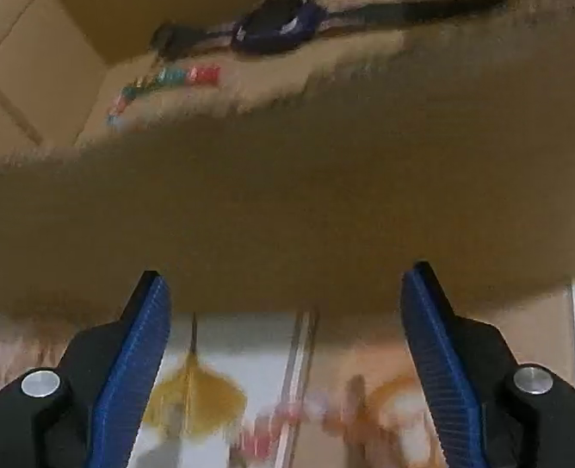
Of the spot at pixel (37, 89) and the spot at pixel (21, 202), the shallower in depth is the spot at pixel (21, 202).
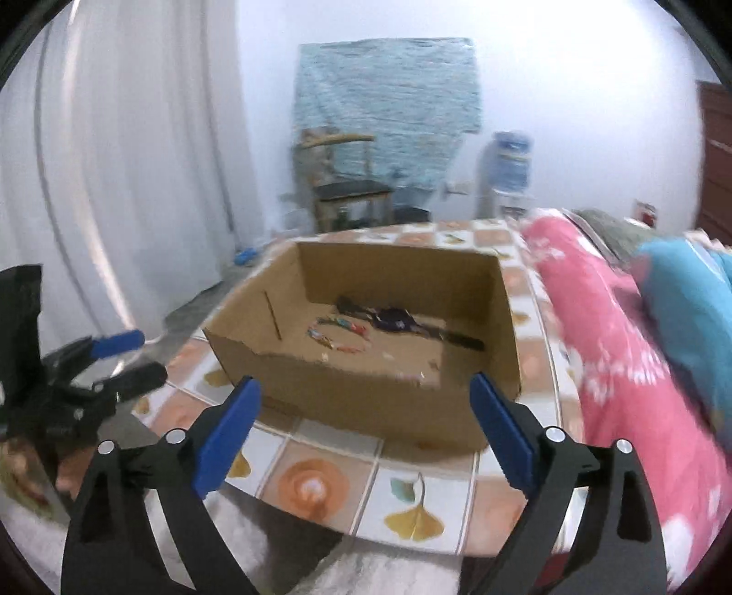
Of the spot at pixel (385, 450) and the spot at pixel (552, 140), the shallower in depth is the spot at pixel (385, 450).
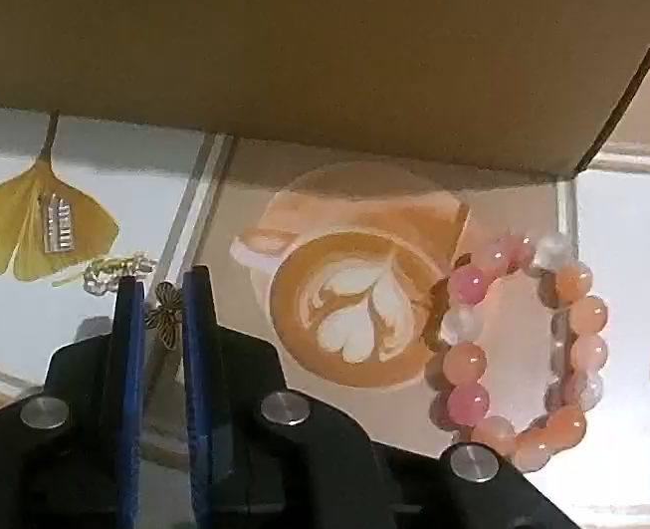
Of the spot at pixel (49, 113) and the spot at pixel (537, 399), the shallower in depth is the spot at pixel (537, 399).
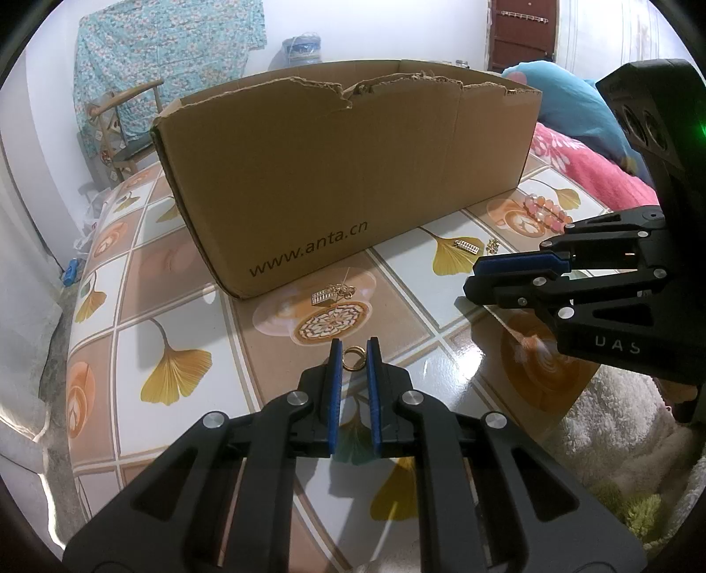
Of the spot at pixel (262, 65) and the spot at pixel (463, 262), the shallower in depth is the spot at pixel (463, 262).
